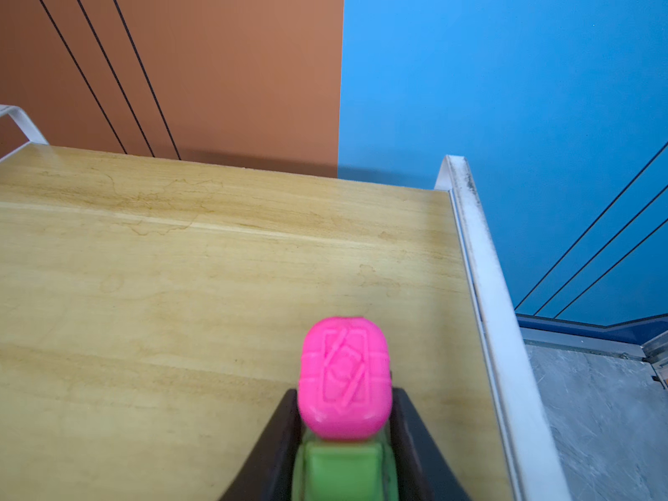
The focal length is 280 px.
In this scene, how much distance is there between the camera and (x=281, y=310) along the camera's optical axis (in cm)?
12.8

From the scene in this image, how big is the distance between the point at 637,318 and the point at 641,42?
0.44m

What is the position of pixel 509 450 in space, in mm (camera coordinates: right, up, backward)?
(50, -53, -79)

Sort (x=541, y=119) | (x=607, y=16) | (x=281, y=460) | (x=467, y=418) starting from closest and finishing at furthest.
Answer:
(x=281, y=460) → (x=467, y=418) → (x=607, y=16) → (x=541, y=119)

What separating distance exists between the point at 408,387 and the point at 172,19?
1.078 feet

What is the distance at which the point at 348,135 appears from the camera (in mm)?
304

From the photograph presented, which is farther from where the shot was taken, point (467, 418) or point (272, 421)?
point (467, 418)

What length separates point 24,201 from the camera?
0.17 meters

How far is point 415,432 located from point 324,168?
302 mm

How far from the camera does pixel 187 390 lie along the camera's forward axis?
0.11m

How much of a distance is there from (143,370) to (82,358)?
2.5 cm

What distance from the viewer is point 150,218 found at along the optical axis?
160 millimetres

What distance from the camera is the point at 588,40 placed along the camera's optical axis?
0.697ft

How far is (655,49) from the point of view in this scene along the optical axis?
0.687 feet

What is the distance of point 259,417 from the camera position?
10.3cm

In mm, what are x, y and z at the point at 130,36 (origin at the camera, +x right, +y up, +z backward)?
(-192, 190, -268)
